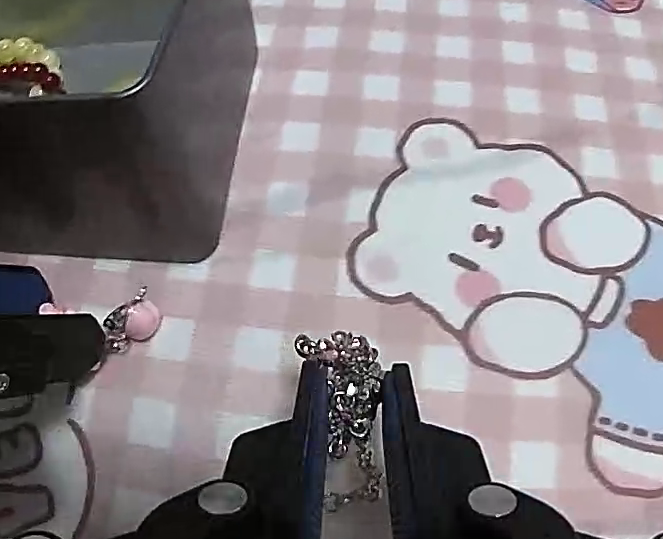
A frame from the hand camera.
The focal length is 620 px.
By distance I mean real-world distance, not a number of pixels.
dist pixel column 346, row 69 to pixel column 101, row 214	4 in
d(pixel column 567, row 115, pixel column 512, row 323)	3 in
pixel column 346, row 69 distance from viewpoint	8 in
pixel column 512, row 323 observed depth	6 in
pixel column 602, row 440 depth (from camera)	6 in
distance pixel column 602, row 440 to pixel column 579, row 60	5 in
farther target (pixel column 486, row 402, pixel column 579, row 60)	pixel column 579, row 60
